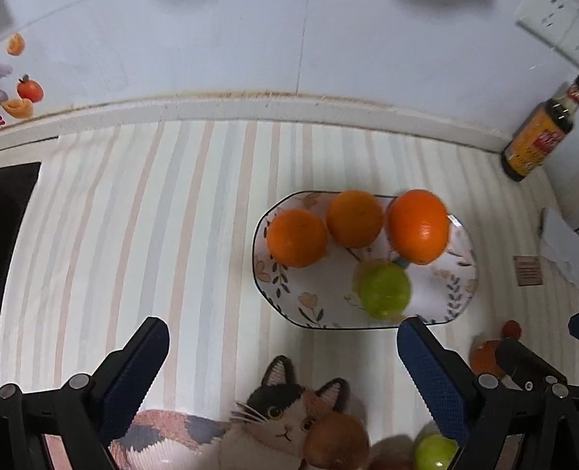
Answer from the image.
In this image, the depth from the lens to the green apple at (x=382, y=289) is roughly 11 inches.
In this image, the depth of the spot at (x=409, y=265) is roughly 13 inches.
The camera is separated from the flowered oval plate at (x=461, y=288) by 12 inches.
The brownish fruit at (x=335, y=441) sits 8 inches from the camera.
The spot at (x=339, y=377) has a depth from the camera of 11 inches.
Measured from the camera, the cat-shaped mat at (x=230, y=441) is 10 inches away.
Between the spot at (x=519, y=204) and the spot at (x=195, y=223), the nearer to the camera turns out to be the spot at (x=195, y=223).
